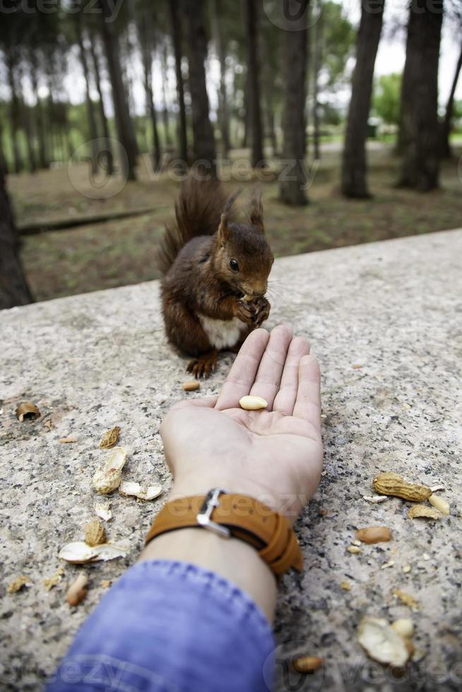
distance camera the wristwatch at pixel (234, 525) -> ~29.5 centimetres
depth of the red squirrel at pixel (213, 273) -> ~49.0 centimetres
Between the watch buckle at pixel (208, 513) and the surface at (245, 303), how much farther out is the latter? -> ~17.8 centimetres
What's the distance from my viewpoint to the peanut shell at pixel (400, 487)? -> ~37.2 centimetres
Camera-to-surface at (351, 424) range? -> ~44.1 centimetres
Depth to the surface at (118, 445), please. -> ~43.1 centimetres
I'd like the distance from the camera to the surface at (308, 421). -> ~38.4 centimetres
